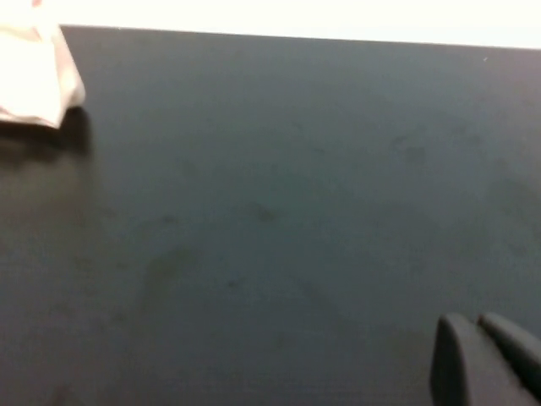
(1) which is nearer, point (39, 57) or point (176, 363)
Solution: point (176, 363)
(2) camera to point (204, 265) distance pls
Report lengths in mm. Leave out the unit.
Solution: 271
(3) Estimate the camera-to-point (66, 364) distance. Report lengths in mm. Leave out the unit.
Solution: 226
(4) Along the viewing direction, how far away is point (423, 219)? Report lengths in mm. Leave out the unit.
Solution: 305
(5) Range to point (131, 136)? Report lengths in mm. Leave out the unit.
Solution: 365
